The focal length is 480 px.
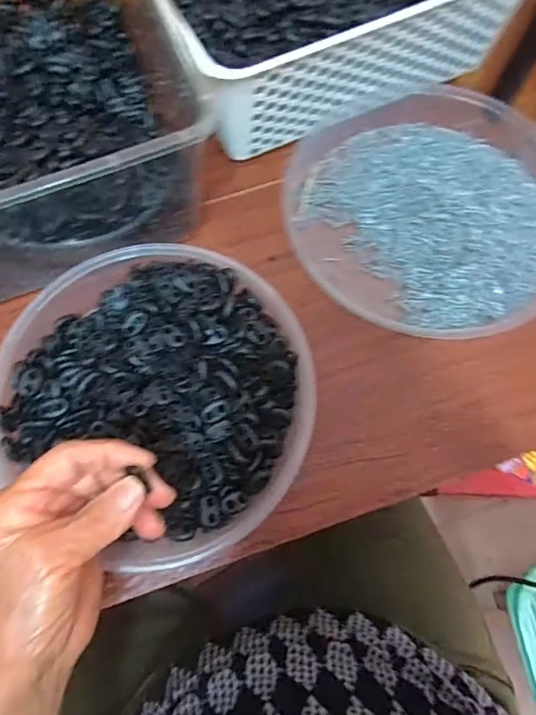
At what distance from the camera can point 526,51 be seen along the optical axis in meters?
0.706

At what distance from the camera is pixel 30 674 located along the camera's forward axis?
0.722 ft

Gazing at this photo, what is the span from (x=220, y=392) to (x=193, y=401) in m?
0.021

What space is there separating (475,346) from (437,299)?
4.6 cm

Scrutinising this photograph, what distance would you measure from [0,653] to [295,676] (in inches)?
7.61

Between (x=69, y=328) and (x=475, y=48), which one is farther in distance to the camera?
(x=475, y=48)

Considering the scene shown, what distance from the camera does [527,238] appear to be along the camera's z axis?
39.7 centimetres

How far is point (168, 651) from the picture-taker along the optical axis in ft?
1.517

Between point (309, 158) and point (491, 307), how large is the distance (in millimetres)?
195

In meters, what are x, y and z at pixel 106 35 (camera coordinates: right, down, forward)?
(-0.155, -0.309, 0.426)

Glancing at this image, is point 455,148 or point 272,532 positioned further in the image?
point 455,148

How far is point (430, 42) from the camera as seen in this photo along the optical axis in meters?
0.393

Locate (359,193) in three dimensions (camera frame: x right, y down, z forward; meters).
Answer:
(0.079, -0.145, 0.415)

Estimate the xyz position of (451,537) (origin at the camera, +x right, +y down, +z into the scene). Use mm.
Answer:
(311, 304, 868)

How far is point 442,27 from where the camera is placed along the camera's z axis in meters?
0.382

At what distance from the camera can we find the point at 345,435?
1.199 feet

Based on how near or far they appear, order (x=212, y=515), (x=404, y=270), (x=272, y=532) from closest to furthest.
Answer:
(x=212, y=515), (x=272, y=532), (x=404, y=270)

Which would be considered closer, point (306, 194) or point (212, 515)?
point (212, 515)

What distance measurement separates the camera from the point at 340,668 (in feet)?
1.105

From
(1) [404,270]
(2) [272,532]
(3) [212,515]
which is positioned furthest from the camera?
(1) [404,270]

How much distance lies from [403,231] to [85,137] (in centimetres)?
27.5

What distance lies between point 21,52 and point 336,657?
21.77 inches

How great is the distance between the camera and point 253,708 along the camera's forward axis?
0.312 m
